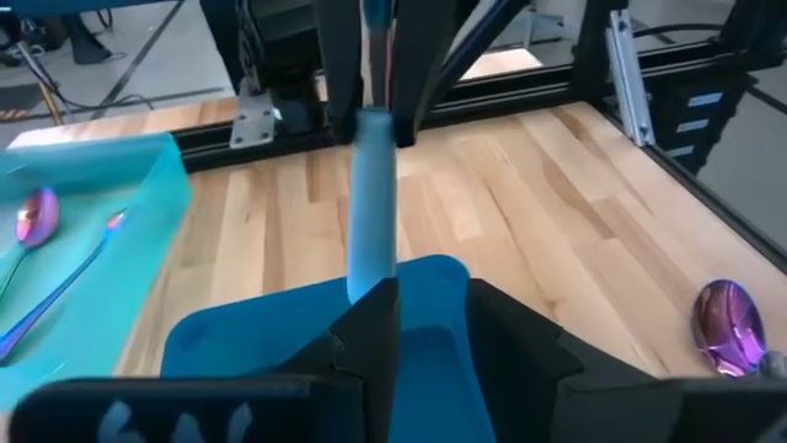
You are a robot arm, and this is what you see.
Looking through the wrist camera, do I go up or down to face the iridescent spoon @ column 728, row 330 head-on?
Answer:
down
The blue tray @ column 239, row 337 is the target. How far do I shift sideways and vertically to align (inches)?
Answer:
4 left; 4 down
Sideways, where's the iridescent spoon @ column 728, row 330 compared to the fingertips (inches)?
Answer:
8 right
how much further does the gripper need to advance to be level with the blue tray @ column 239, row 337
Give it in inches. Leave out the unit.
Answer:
5
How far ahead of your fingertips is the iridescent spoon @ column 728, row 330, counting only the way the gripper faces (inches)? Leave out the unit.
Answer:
5
